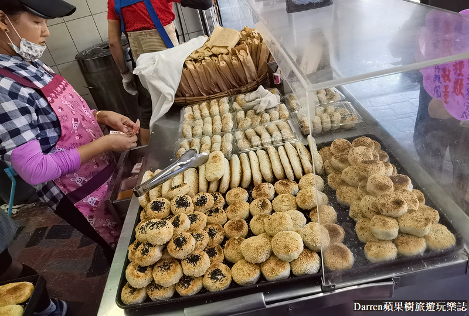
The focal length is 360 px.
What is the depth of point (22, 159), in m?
0.96
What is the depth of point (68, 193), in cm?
120.8
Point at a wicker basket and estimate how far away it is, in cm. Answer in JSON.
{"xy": [223, 94], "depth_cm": 146.0}
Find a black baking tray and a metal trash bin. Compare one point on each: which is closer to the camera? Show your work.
Black baking tray: pixel (317, 277), depth ≈ 75.7 cm
Metal trash bin: pixel (107, 80), depth ≈ 238.4 cm
Compare the depths: 75.7 < 238.4
Closer: black baking tray
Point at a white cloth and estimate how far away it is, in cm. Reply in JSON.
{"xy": [164, 74], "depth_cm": 144.0}
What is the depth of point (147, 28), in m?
1.73
